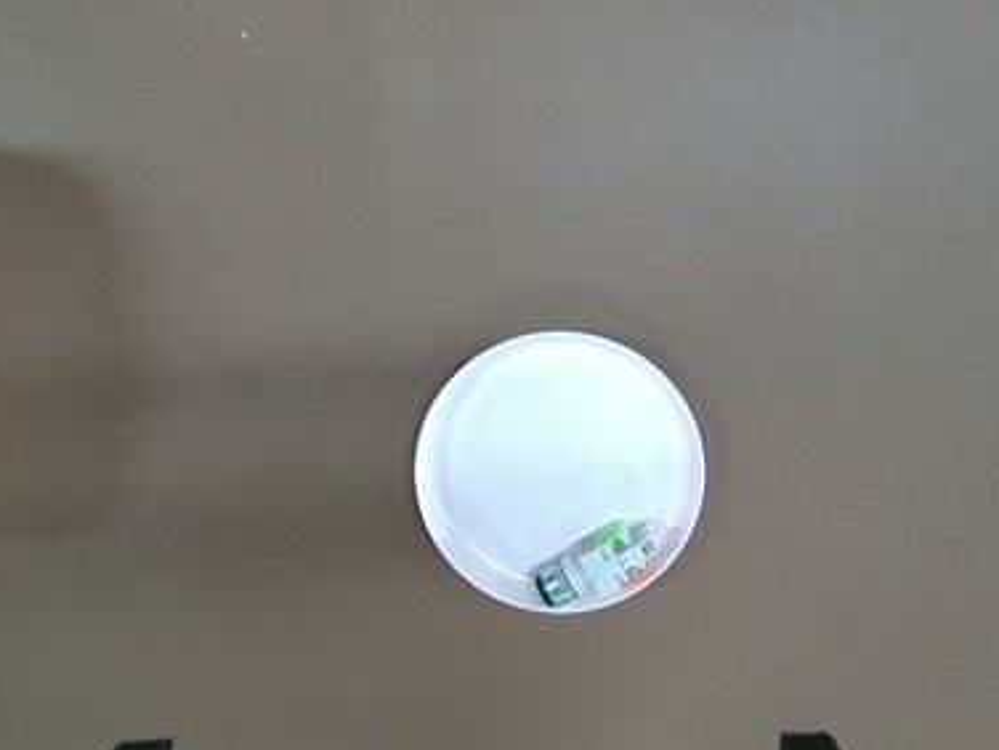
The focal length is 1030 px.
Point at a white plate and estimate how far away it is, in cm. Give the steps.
Location: (559, 432)
Edge pixels: (415, 473), (705, 473)
Size in the image = 705 − 415 = 290 px
Actual size ≈ 18.6 cm
Distance from the camera = focal length × actual size ÷ size in the image = 1030 × 18.6 ÷ 290 = 66.1 cm
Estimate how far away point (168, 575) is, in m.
0.69
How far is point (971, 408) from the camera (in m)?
0.66
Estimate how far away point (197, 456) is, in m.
0.68
